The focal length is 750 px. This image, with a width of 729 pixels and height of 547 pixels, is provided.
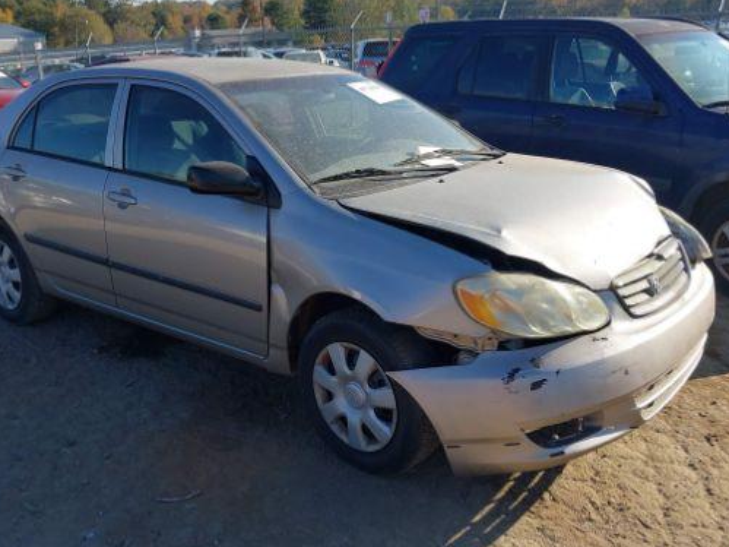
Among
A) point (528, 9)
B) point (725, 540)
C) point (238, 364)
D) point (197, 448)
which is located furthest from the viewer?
point (528, 9)

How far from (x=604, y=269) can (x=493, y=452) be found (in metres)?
0.85

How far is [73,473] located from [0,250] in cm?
219

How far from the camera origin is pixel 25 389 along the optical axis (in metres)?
3.98

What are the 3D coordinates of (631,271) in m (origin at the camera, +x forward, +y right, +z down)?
(3.11, 1.09, -0.01)

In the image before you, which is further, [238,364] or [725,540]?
[238,364]

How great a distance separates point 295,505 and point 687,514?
1516 mm

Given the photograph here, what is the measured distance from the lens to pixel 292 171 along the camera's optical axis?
3340 mm

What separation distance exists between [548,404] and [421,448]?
56cm

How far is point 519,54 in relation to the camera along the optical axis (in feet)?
20.2

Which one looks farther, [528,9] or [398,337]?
[528,9]

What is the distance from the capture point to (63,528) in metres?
2.87

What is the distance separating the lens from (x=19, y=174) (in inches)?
176

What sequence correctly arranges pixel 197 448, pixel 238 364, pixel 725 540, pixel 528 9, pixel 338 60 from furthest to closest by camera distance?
pixel 338 60 > pixel 528 9 > pixel 238 364 > pixel 197 448 > pixel 725 540

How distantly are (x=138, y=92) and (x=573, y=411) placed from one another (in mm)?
2720

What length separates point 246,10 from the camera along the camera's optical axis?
7700 cm

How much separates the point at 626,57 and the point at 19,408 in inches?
185

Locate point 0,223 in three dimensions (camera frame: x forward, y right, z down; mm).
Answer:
(4767, -2350, -325)

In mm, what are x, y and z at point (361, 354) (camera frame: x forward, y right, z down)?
(3036, -13, 326)

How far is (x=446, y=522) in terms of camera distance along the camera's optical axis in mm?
2913

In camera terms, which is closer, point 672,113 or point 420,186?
point 420,186

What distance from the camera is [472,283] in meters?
2.78

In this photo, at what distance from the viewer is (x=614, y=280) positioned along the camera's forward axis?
3002mm
